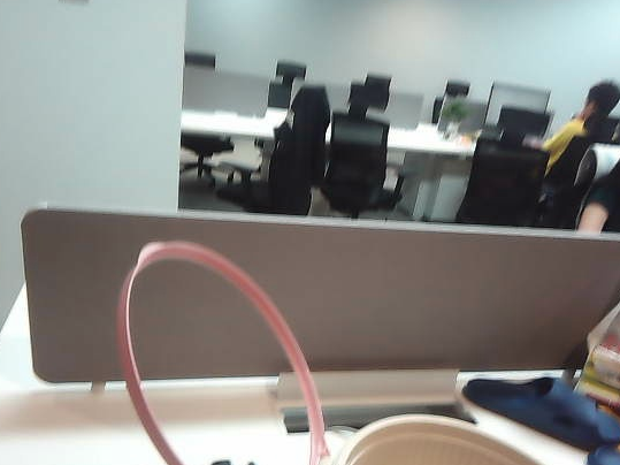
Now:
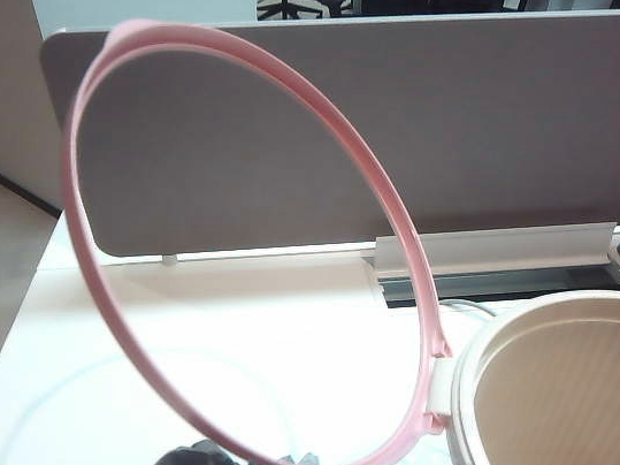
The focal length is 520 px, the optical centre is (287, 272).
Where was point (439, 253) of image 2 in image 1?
[331, 389]
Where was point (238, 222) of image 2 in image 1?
[165, 356]
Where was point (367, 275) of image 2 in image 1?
[271, 405]
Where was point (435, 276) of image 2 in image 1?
[325, 405]
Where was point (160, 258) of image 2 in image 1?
[89, 386]
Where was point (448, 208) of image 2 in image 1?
[335, 353]
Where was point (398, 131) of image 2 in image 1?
[298, 292]
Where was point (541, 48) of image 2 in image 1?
[397, 244]
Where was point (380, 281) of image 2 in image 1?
[281, 409]
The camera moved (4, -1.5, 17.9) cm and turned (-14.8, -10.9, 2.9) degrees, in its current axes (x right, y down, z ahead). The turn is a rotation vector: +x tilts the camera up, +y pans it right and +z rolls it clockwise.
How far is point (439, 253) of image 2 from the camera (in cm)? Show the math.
Match in image 1: (331, 389)
Lens distortion: small
Without the rotation = (331, 389) rotated by (14.8, 10.9, -2.9) degrees = (434, 249)
Disparity in x = 434 - 439 = -5 px, too small to triangulate
Depth ≈ 81.1 cm
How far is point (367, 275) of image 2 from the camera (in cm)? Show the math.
Match in image 1: (271, 405)
Lens distortion: small
Without the rotation = (271, 405) rotated by (14.8, 10.9, -2.9) degrees = (373, 266)
Disparity in y = 266 - 275 = -9 px, too small to triangulate
Depth ≈ 81.1 cm
